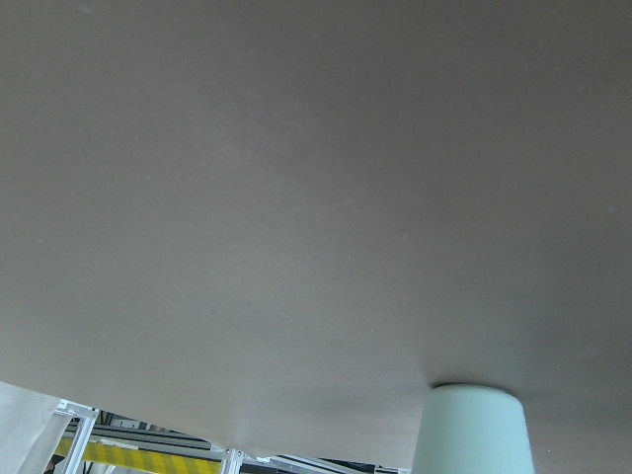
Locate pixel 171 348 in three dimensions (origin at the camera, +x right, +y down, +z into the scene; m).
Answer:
(-0.101, 0.075, 0.319)

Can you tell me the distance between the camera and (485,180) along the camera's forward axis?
11.6 cm

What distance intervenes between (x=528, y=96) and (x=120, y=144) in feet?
0.339

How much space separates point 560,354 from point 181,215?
17.7 centimetres

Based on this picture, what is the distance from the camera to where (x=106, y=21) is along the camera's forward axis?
93mm

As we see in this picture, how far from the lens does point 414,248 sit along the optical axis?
0.492 ft

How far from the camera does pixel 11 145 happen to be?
13.6 centimetres

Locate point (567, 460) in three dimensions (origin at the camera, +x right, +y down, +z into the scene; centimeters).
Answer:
(25.3, 22.3, 46.2)

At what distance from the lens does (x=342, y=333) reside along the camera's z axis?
23.4 centimetres

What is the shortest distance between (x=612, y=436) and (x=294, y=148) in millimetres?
357

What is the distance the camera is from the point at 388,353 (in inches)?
9.87

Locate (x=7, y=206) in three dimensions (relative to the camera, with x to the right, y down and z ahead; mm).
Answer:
(-116, -12, 171)

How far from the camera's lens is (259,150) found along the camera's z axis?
4.73 inches

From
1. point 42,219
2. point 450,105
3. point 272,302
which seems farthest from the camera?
point 272,302

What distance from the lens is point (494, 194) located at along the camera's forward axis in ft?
0.393

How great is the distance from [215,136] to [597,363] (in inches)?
7.96

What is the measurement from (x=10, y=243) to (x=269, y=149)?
0.494ft

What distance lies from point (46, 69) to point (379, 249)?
106 millimetres

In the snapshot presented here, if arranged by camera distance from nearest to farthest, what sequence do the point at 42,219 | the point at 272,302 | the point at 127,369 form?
the point at 42,219
the point at 272,302
the point at 127,369

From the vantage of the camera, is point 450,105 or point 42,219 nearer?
point 450,105

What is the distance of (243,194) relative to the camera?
13.9cm

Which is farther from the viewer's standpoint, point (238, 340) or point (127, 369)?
point (127, 369)

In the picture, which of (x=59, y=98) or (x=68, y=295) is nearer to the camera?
(x=59, y=98)
